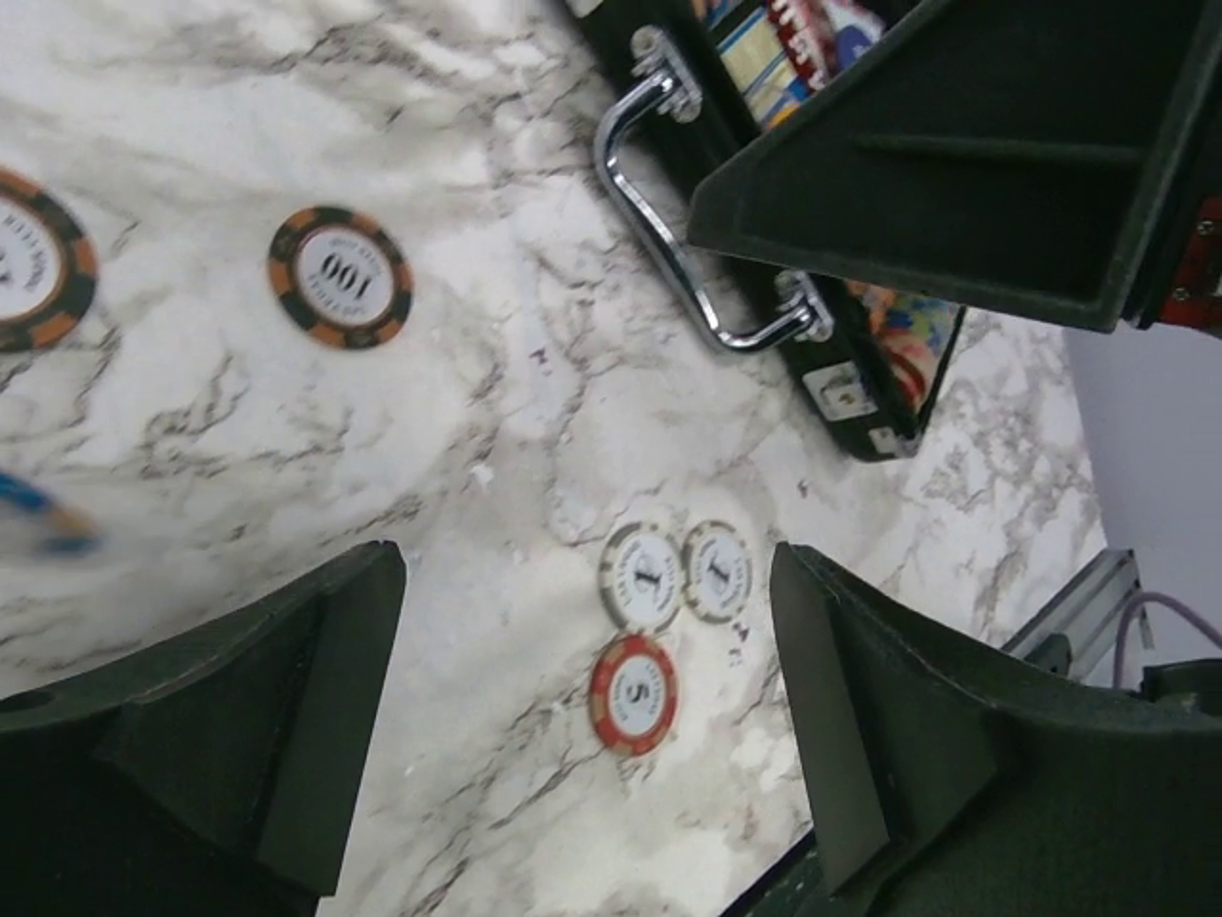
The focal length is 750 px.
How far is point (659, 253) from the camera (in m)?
0.288
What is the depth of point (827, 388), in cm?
33.2
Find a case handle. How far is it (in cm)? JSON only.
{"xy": [669, 90], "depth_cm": 26.5}
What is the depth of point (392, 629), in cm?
14.3
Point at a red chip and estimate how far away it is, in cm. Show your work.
Location: (634, 686)
Edges: (633, 635), (633, 755)
Span in pixels = 755 - 635 = 120 px
Real span ≈ 4.0 cm
Depth = focal length · real span / span in pixels = 750 · 4.0 / 120 = 25.0 cm
